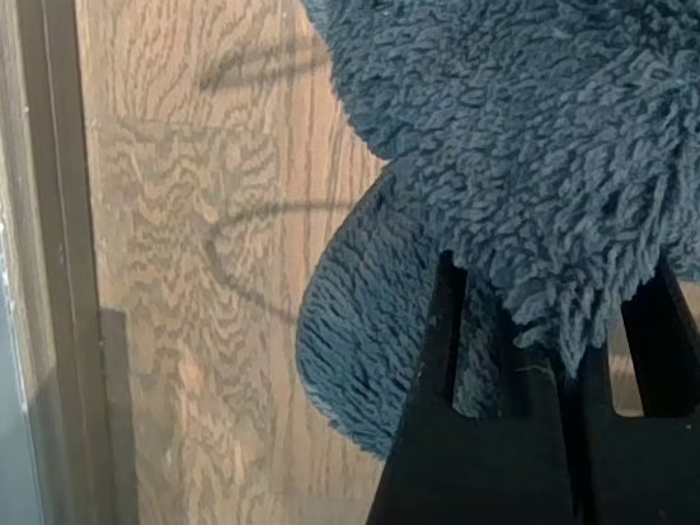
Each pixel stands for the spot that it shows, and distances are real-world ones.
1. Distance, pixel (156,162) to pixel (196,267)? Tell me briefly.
7.7 cm or so.
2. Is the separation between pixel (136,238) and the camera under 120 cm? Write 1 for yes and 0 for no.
1
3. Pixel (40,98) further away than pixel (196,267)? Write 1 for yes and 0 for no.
0
